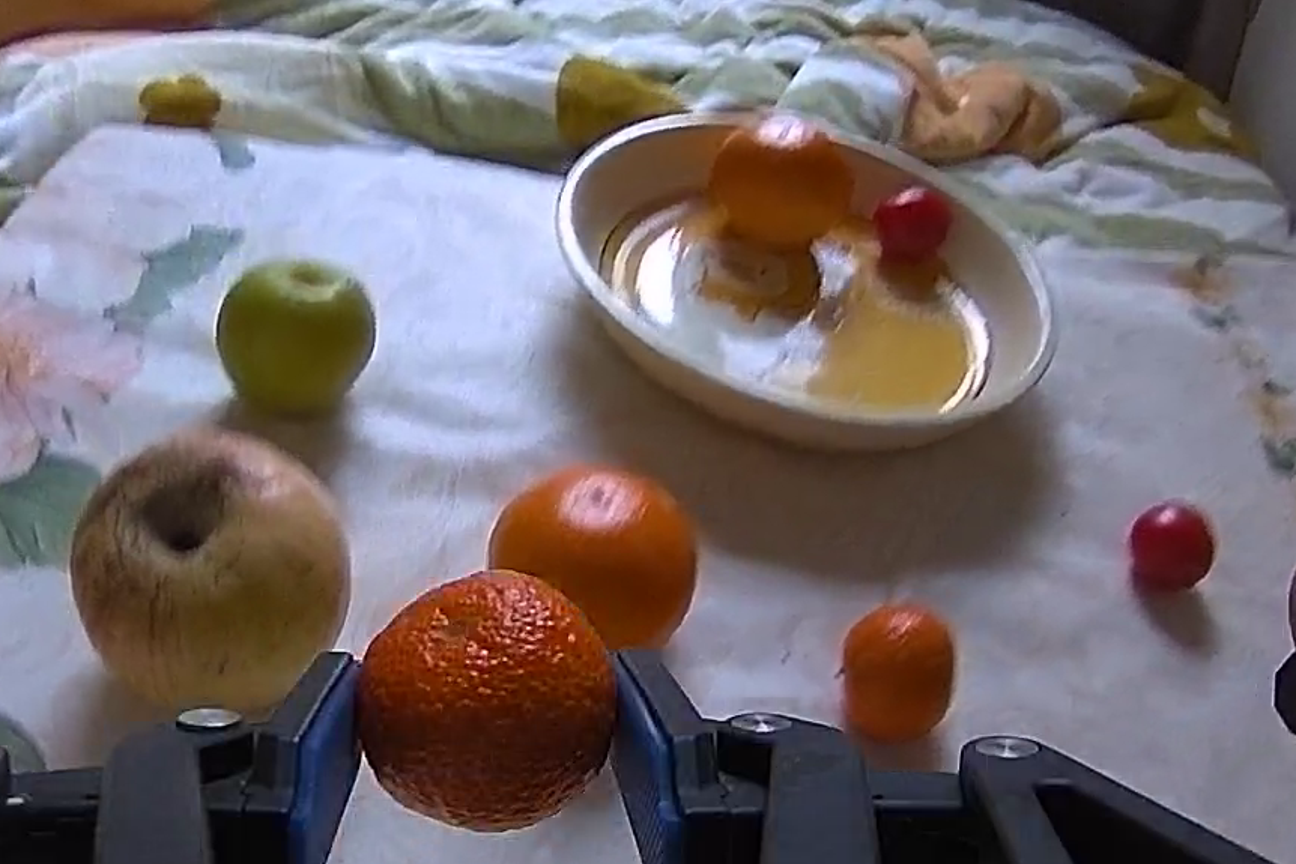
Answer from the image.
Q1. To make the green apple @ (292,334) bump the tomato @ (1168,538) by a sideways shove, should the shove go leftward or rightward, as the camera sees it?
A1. Rightward

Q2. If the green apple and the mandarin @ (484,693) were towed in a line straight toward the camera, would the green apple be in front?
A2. No

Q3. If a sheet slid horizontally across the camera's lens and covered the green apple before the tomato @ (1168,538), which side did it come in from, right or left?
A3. Left

